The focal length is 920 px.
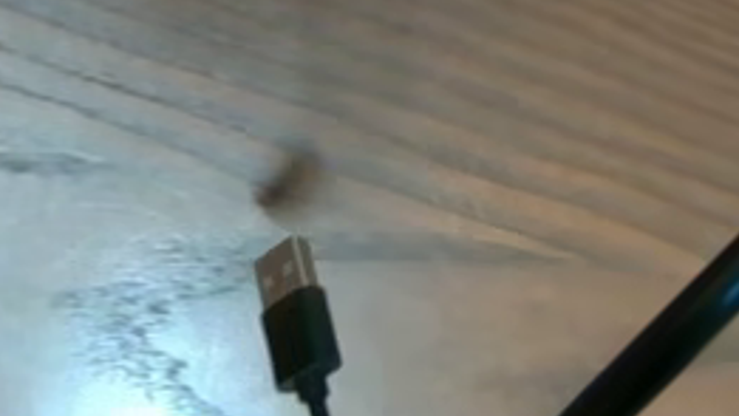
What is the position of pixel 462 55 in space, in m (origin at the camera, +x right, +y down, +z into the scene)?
(0.020, -0.033, 0.198)

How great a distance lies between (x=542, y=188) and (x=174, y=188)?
0.083 meters

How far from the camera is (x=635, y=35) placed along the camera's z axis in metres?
0.204

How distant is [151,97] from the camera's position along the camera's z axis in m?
0.188

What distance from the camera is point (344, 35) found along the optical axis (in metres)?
0.191

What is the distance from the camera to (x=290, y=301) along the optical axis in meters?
0.196

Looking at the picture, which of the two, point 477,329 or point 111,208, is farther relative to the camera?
point 477,329

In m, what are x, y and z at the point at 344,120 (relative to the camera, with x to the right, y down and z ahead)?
(-0.005, -0.019, 0.198)

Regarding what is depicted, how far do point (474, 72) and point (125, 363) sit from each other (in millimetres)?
100

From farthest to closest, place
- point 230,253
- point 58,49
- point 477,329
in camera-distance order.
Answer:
1. point 477,329
2. point 230,253
3. point 58,49

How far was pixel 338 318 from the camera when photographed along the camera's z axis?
0.215 metres

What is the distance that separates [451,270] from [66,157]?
0.289ft

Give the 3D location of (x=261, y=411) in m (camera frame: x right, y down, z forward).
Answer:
(-0.025, 0.048, 0.219)

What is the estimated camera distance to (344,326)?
216 millimetres

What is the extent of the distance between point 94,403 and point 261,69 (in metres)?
0.084

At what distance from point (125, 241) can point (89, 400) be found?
39 millimetres

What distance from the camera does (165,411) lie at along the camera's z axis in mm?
214

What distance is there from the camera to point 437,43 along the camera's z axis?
0.195 m

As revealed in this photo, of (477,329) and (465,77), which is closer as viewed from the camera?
(465,77)

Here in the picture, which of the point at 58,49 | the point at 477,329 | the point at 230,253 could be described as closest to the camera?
the point at 58,49

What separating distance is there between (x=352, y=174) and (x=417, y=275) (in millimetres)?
30

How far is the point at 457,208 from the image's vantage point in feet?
0.691

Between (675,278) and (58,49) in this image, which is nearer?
(58,49)
